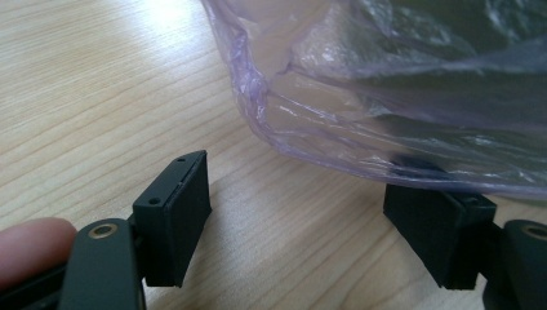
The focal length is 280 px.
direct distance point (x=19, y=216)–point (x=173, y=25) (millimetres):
115
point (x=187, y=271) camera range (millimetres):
97
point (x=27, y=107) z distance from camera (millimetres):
126
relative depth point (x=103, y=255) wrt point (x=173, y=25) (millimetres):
-100
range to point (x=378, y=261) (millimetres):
101
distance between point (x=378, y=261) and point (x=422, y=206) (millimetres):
34
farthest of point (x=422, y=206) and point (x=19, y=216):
point (x=19, y=216)
